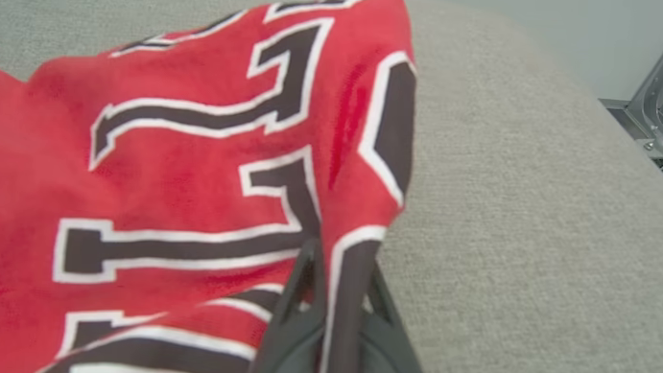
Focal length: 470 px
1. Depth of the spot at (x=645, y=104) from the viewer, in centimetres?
82
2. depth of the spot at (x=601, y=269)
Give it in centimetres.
18
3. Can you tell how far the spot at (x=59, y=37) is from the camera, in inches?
9
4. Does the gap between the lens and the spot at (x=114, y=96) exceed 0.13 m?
yes
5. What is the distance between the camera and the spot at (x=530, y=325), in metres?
0.15
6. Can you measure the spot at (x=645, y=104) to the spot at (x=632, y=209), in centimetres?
75
